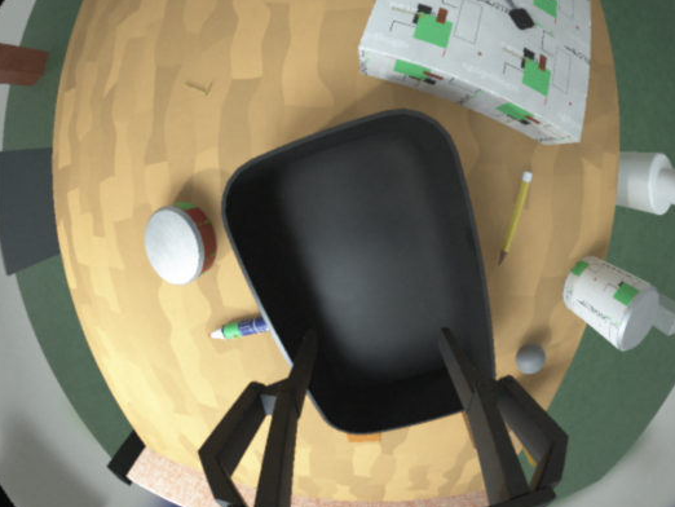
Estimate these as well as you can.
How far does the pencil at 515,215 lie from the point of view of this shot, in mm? 225 mm.
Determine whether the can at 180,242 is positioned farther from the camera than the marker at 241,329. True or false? false
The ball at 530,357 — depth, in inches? The camera is 9.5 in from the ball at 530,357.
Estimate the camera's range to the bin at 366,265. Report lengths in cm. Depth: 26.1 cm.
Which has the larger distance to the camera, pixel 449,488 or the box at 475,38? pixel 449,488
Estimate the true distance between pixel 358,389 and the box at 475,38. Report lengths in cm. That's roughly 37.6 cm.
